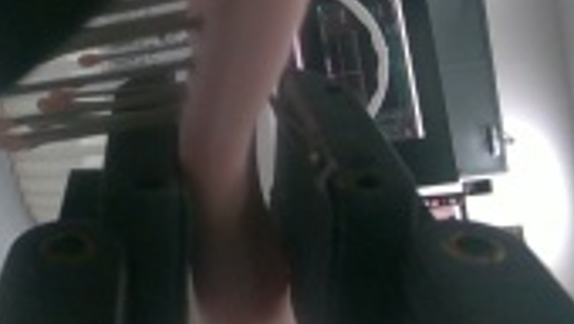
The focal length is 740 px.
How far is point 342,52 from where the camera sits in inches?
73.40

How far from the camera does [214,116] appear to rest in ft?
0.26

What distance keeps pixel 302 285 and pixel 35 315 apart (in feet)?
0.11

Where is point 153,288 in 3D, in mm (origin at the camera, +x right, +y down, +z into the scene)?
(-14, 13, 76)

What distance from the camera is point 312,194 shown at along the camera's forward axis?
7.9 cm

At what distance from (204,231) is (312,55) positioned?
180.6 cm

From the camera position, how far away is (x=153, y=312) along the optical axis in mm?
77

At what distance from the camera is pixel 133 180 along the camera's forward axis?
7.9 cm

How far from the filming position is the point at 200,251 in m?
0.09

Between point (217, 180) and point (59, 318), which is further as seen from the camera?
point (217, 180)

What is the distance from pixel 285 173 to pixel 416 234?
0.059 feet

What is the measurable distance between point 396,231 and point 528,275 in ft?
0.04

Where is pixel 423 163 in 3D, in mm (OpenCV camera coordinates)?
(326, -1, 1904)

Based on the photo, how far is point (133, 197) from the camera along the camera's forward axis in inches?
3.02

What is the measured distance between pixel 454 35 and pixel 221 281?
13.032 ft

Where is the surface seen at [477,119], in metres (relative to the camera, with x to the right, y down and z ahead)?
(0.944, -0.226, 3.932)

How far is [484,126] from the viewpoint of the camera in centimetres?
393.4

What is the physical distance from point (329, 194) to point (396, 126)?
1840 mm

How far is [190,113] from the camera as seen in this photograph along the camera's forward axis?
0.08 m
